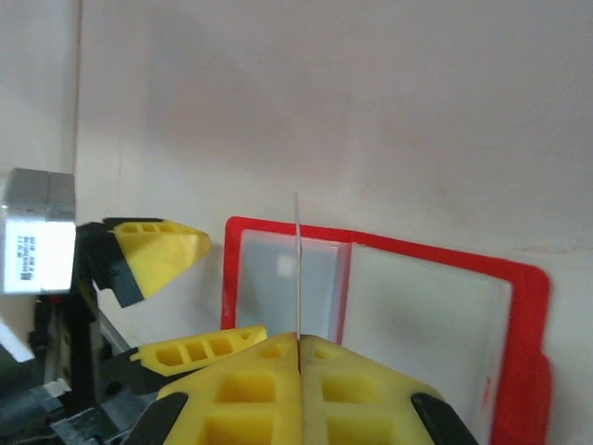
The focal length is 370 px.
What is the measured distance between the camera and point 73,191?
0.153m

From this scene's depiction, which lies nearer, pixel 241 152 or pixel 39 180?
pixel 39 180

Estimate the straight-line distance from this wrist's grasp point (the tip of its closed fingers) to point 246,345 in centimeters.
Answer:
8.6

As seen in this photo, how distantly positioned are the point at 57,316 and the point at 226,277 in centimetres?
11.2

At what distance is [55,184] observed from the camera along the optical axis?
6.02 inches

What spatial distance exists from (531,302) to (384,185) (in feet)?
0.251

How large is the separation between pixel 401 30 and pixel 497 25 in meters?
0.042

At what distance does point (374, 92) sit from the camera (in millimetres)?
177

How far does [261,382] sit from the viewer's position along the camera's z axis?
0.237 feet

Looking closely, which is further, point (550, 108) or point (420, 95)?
point (420, 95)

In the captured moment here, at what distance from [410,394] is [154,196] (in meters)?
0.345

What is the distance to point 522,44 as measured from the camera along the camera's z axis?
0.431 ft

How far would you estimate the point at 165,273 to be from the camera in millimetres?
256

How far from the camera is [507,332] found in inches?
5.35

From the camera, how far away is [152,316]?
373 millimetres

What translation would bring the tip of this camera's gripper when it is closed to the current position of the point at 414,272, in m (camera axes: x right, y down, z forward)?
(0.052, -0.011, 0.069)

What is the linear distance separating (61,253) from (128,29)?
36.4 cm

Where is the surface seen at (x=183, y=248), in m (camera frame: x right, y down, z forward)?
(-0.078, 0.018, 0.255)

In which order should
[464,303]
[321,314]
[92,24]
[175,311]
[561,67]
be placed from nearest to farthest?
1. [561,67]
2. [464,303]
3. [321,314]
4. [175,311]
5. [92,24]

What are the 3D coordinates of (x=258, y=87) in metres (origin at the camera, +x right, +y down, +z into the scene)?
(-0.024, -0.089, 0.241)

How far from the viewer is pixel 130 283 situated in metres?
0.247

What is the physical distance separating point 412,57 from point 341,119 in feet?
0.149

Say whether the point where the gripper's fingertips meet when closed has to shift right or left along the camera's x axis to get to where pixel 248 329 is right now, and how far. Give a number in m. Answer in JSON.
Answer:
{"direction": "left", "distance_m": 0.024}

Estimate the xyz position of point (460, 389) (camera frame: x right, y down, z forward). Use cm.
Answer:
(6.8, 6.9, 14.8)

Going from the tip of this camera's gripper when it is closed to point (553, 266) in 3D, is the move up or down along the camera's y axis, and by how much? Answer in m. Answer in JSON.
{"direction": "up", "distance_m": 0.018}

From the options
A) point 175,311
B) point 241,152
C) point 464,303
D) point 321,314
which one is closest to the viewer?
point 464,303

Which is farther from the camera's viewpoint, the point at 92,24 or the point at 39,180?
the point at 92,24
